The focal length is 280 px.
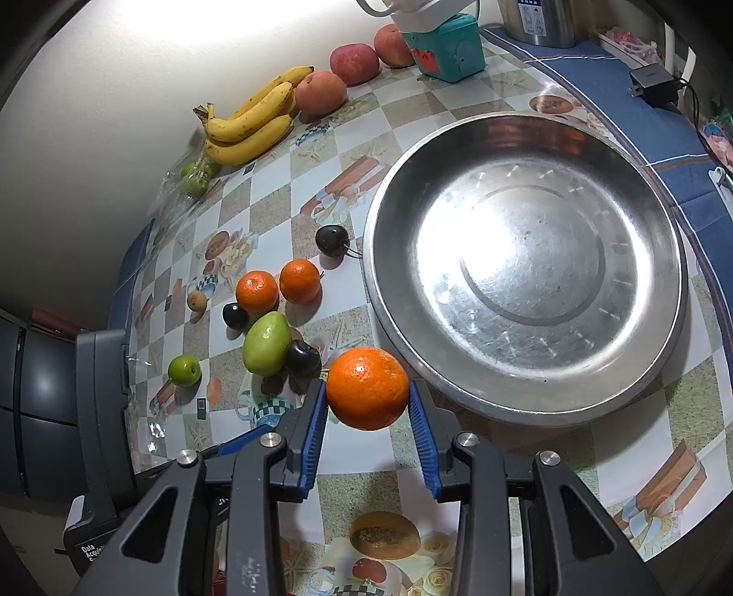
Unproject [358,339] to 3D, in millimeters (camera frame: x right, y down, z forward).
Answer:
(-4, 18, 207)

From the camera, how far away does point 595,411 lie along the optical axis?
10.1 cm

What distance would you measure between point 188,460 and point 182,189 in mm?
500

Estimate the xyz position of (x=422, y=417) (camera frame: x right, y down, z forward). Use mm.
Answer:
(20, 36, 93)

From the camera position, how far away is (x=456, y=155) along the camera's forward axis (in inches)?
7.73

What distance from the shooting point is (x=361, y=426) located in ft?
0.367

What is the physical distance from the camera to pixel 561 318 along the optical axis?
148 mm

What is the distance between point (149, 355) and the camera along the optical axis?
36.0 cm

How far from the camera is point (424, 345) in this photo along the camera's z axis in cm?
16.1

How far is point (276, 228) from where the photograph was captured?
0.283m

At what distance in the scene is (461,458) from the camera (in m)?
0.072

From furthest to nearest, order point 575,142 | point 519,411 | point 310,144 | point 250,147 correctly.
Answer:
1. point 250,147
2. point 310,144
3. point 575,142
4. point 519,411

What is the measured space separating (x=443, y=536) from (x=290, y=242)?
28.2 centimetres

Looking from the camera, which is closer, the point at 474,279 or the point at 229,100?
the point at 474,279

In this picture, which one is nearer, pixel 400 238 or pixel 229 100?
pixel 400 238

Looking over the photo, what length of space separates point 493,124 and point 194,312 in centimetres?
39.1

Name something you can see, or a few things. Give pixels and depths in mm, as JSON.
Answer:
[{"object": "steel basin", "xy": [526, 414], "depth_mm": 118}, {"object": "mandarin orange", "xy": [367, 389], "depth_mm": 106}]

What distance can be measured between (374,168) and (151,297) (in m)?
0.439
